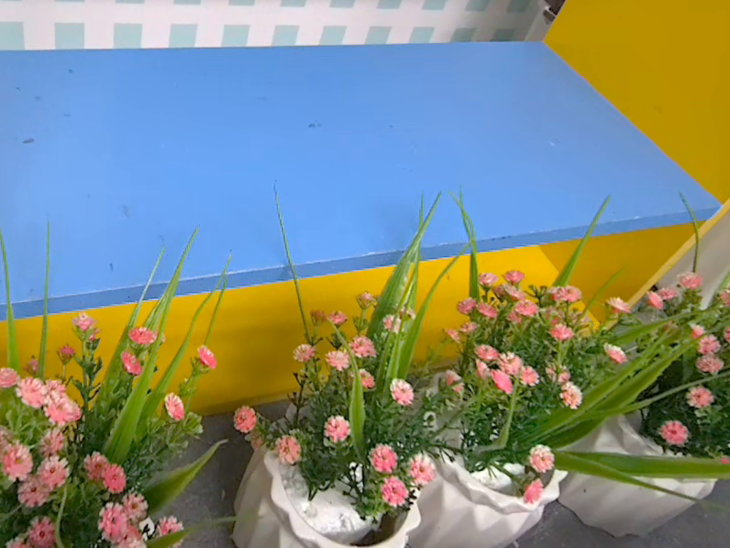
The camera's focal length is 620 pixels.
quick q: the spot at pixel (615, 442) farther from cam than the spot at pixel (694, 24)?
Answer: No.
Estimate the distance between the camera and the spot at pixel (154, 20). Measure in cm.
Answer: 60.2 centimeters.
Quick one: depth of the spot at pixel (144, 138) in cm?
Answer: 34.8 centimeters.
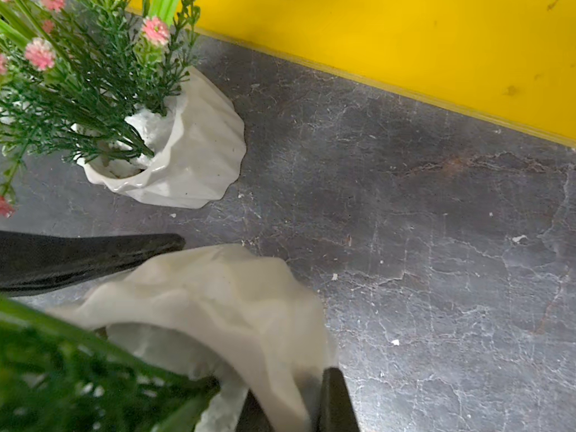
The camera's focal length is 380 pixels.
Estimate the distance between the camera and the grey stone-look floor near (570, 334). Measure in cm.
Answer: 21.7 centimeters.
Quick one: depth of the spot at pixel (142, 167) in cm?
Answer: 22.2 centimeters.
